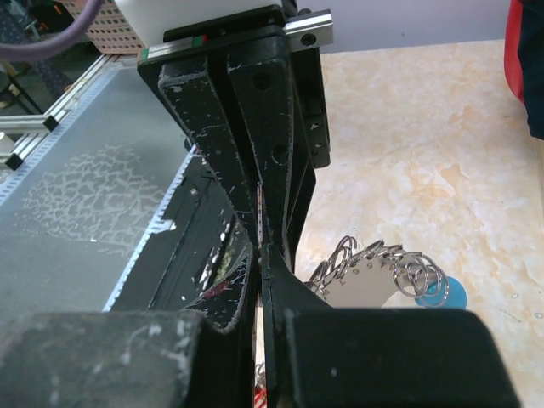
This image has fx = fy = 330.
[INFO] estimated depth of the surface at [515, 221]: 0.373 metres
[INFO] lens-to-surface at [508, 309] distance: 0.321 metres
[INFO] the surface at [541, 192] observed depth: 0.385 metres
[INFO] camera-to-surface at [194, 233] distance: 0.467 metres
